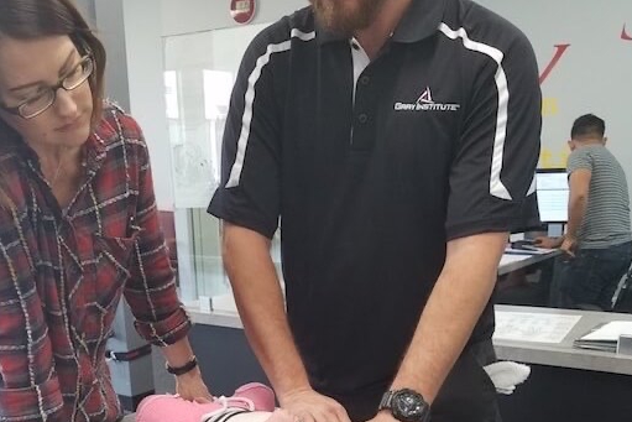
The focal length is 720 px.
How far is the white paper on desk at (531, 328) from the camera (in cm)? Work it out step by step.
Edge pixels: (494, 314), (579, 320)
Real size ≈ 28.2 cm
Apparent size = √((579 − 494)² + (320 − 314)²) = 85 px
Distance from the camera = focal length × real size / apparent size = 720 × 28.2 / 85 = 238.9 cm
